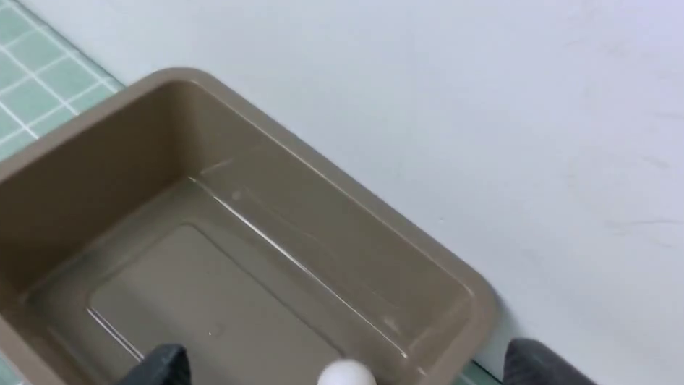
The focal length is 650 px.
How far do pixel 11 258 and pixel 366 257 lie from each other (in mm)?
242

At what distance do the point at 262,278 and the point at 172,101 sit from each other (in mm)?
148

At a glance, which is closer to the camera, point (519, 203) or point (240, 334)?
point (519, 203)

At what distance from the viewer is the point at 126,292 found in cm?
46.9

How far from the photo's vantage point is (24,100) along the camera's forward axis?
1.857 ft

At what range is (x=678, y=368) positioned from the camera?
0.352 m

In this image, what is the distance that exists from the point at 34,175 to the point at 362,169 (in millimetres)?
216

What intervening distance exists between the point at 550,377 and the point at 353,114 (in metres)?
0.322

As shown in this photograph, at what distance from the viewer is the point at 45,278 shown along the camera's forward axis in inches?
18.45

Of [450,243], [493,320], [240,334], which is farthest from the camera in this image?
[240,334]

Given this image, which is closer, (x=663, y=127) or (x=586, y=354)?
(x=663, y=127)

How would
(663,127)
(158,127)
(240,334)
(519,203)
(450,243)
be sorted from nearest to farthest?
(663,127) < (519,203) < (450,243) < (240,334) < (158,127)

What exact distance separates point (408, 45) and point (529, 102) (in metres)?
0.070

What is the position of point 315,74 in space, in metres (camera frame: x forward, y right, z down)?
(0.412, -0.017, -0.073)

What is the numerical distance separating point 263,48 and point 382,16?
0.115 m

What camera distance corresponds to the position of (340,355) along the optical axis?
45.9 centimetres

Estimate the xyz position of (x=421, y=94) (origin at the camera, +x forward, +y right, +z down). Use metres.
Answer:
(0.358, 0.043, -0.053)

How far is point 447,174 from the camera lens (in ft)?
1.254

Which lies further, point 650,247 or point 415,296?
point 415,296

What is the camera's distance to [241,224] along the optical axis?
51.4 cm

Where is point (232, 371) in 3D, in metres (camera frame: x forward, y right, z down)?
(0.443, -0.075, 0.123)

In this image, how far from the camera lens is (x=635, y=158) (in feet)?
0.962

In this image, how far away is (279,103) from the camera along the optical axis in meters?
0.461
